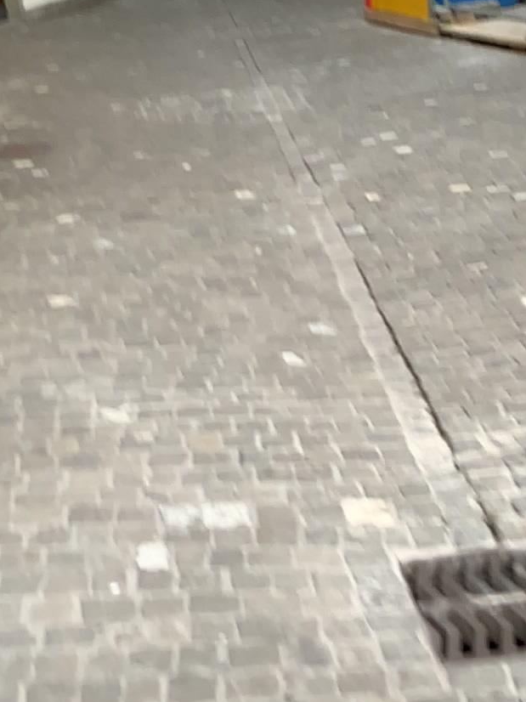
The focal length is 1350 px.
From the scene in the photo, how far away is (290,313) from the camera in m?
4.84

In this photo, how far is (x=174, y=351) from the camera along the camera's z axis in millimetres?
4484

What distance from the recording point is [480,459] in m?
3.64

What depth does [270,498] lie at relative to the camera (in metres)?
3.43

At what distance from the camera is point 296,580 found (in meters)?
3.02
